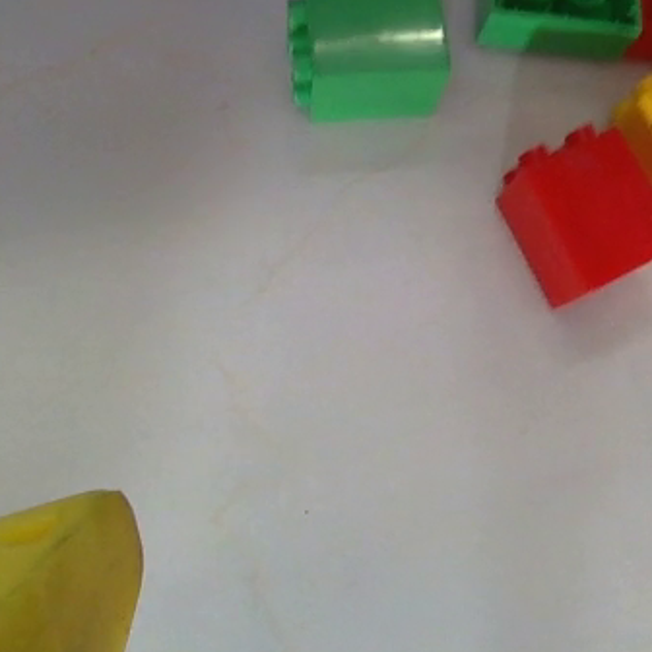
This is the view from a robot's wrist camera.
Q1. How much does the wrist need to advance for the fingertips to be even with the green brick?
A1. 142 mm.

Q2. gripper has to go right for the green brick?
A2. No.

Q3. How far above or below the gripper's pointing line does the green brick sit in the in-hand camera?
A3. 31 mm up.

